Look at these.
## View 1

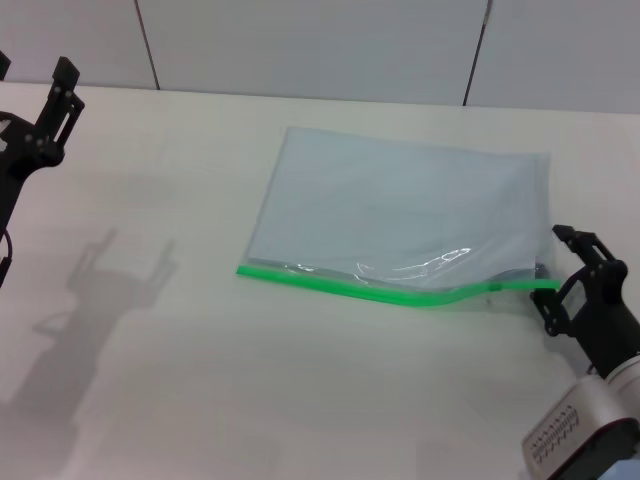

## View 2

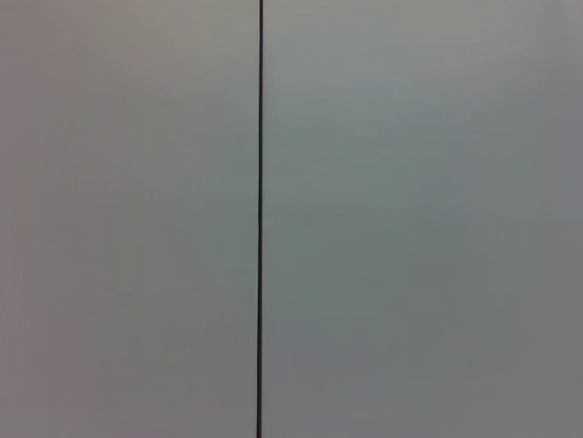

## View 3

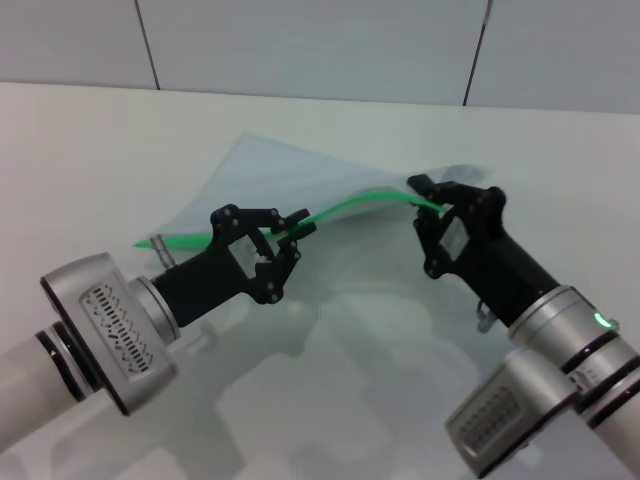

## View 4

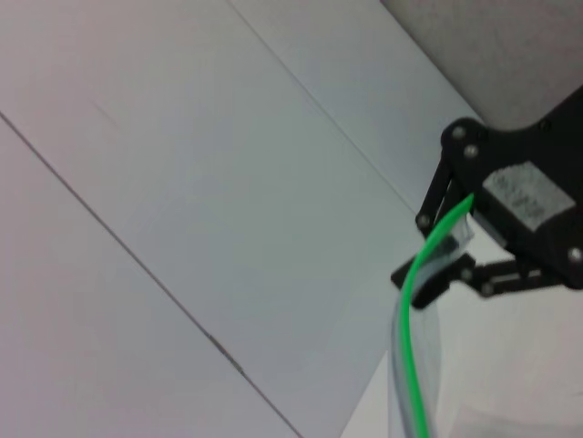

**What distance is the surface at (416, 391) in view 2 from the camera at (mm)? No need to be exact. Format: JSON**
{"answer_mm": 435}

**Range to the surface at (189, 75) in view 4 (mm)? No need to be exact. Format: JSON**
{"answer_mm": 581}

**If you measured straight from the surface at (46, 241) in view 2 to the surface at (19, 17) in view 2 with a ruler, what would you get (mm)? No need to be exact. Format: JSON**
{"answer_mm": 213}

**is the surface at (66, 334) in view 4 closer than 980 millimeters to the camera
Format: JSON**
{"answer": true}

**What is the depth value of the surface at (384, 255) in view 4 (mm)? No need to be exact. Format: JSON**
{"answer_mm": 638}

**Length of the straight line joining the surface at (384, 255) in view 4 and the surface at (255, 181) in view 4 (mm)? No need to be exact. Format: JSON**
{"answer_mm": 178}

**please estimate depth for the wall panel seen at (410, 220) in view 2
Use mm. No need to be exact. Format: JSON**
{"answer_mm": 492}

